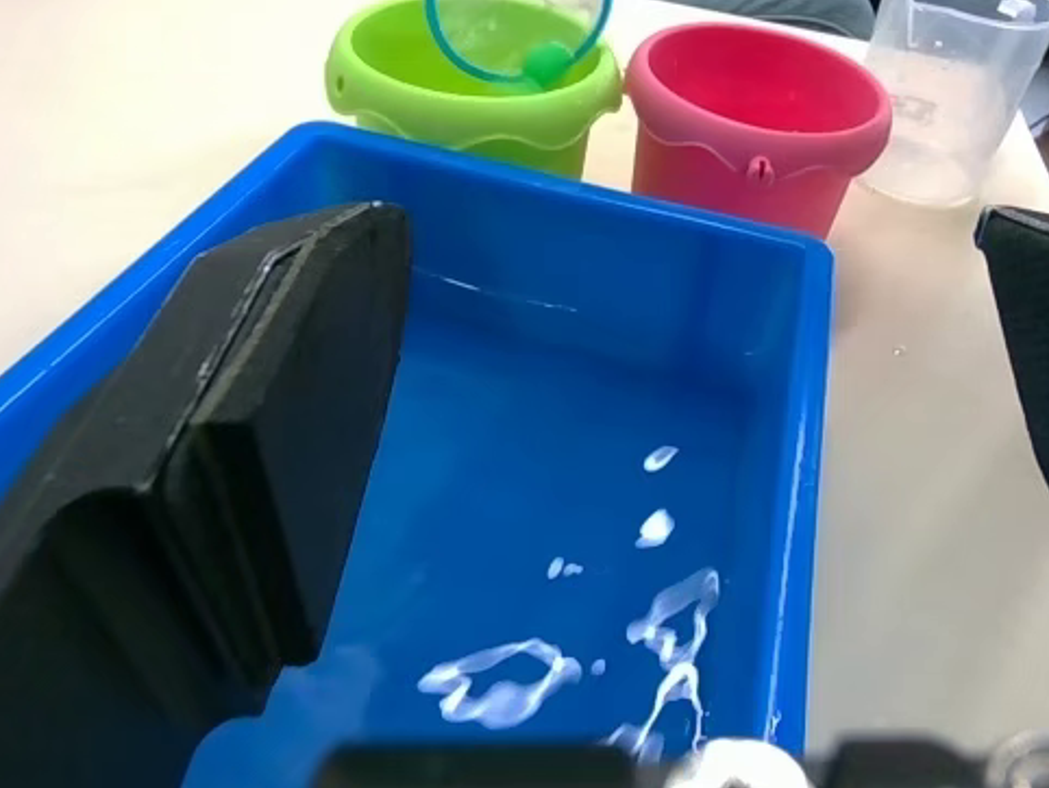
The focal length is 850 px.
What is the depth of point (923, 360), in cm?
36.9
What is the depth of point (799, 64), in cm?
39.8
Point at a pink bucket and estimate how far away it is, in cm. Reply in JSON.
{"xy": [786, 153], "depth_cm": 31.5}
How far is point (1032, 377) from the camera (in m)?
0.09
